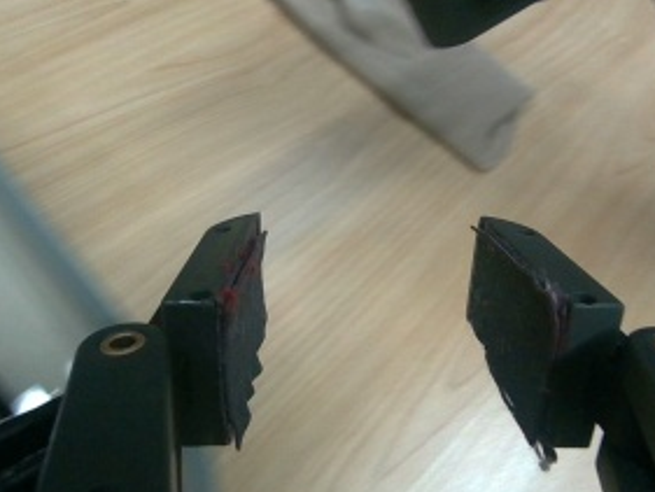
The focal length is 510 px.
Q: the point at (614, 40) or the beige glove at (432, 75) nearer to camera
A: the beige glove at (432, 75)
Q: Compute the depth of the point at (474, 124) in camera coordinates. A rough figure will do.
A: 31 centimeters
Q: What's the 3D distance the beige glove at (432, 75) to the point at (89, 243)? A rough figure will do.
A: 23 centimeters
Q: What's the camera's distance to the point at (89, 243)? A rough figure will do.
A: 22 centimeters
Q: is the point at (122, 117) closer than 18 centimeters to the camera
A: no
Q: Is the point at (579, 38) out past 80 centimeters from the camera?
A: no
